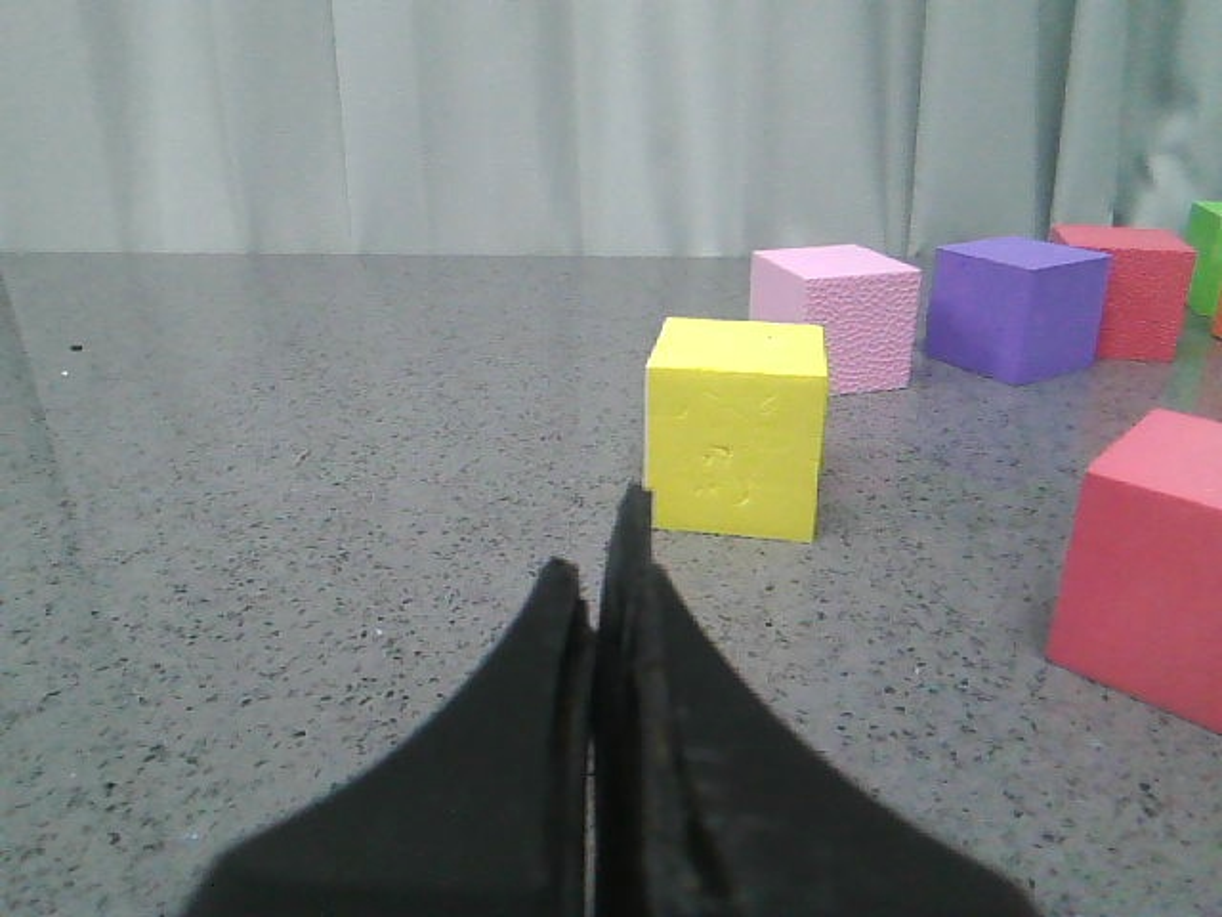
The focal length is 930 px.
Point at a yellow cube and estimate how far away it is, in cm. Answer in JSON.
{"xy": [739, 430], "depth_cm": 31.7}
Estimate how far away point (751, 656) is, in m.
0.267
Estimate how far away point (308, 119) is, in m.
0.735
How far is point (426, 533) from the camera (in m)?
0.334
